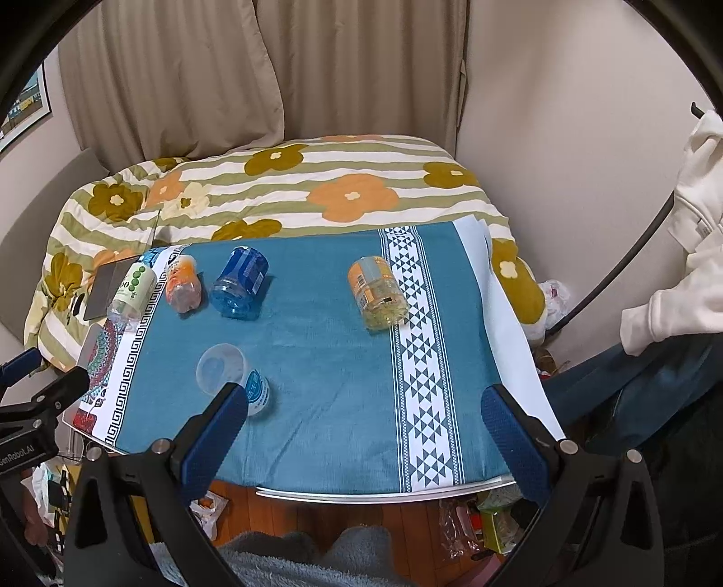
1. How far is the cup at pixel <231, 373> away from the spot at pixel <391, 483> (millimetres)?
209 mm
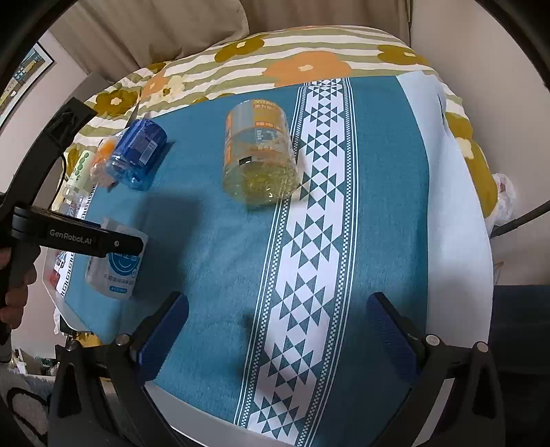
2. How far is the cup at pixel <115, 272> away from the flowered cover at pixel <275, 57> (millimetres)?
831 mm
